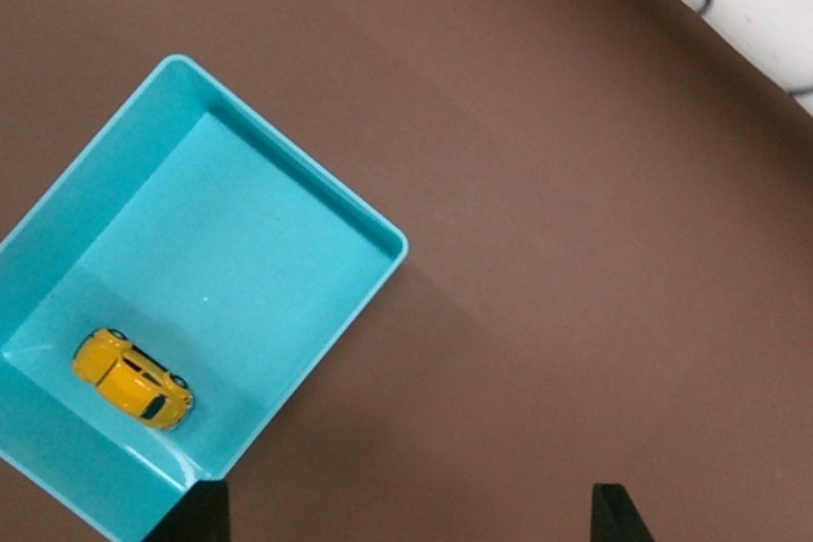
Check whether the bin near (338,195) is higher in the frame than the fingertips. yes
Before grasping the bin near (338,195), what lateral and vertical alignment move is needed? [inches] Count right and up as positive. (-3.4, 3.5)
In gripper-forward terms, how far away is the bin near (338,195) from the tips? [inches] 14.5
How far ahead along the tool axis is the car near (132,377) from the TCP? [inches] 13.5
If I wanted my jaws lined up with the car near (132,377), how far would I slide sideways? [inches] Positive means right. -10.2
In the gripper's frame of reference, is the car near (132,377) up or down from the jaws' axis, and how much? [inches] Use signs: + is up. -2.5
